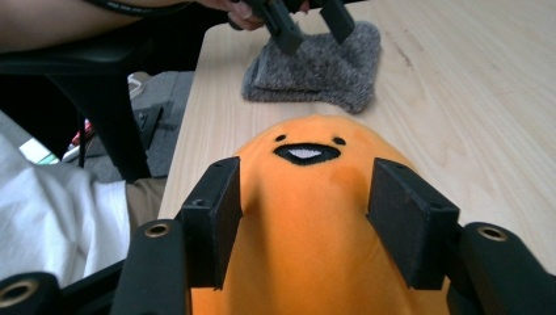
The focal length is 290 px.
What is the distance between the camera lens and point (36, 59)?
34.4 centimetres

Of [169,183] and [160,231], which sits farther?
[169,183]

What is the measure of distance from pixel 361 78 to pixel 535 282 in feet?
0.812

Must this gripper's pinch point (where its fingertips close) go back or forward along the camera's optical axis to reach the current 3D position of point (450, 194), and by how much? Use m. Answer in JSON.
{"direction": "forward", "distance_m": 0.100}

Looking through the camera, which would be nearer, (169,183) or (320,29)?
(169,183)

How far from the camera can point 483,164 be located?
0.225 metres

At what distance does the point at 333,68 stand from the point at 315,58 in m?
0.022

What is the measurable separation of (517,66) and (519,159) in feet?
0.458

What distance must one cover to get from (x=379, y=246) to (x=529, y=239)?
15.8 centimetres

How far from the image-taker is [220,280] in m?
0.076

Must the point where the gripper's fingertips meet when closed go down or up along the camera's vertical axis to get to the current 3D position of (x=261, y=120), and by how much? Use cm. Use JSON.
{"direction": "up", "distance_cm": 4.6}

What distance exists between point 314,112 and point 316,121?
130mm

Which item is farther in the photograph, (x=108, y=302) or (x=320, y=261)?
(x=320, y=261)

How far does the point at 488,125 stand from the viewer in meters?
0.252

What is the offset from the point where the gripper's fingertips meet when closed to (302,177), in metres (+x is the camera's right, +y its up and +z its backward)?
(0.001, -0.002, -0.001)

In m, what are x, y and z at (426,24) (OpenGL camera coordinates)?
(0.202, 0.181, -0.384)

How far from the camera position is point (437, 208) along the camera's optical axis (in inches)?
2.75

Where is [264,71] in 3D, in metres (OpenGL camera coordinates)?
(-0.015, 0.092, -0.306)

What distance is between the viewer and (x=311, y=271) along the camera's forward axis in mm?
91

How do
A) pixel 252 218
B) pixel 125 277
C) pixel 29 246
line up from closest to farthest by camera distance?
pixel 125 277 → pixel 252 218 → pixel 29 246

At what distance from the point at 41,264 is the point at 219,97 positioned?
0.233 m

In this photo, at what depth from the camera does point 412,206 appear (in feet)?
0.246

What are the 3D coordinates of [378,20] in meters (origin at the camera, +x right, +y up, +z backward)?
(0.145, 0.198, -0.410)

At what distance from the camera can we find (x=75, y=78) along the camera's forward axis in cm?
37.7

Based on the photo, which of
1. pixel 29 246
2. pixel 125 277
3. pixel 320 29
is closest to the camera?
pixel 125 277

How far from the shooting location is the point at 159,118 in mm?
1404

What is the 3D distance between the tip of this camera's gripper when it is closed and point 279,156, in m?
0.024
